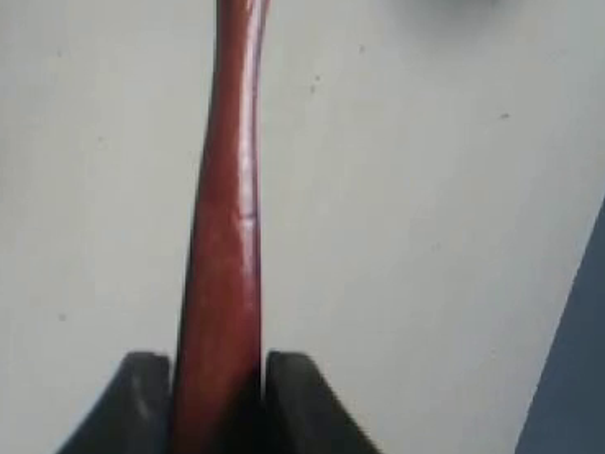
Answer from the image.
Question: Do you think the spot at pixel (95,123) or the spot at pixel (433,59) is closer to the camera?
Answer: the spot at pixel (95,123)

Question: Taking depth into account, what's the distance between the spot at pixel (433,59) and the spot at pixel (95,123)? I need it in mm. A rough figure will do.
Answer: ~200 millimetres

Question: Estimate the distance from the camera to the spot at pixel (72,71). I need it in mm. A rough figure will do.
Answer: ~273 millimetres

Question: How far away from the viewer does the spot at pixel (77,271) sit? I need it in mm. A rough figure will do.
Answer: ~310 millimetres

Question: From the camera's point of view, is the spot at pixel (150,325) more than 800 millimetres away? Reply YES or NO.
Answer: NO

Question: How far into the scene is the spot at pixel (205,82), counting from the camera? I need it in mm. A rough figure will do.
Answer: ~318 millimetres

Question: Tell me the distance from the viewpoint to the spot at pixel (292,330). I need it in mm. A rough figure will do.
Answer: ~431 millimetres

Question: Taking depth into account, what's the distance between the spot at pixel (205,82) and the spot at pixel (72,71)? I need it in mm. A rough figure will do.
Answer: ~61 millimetres

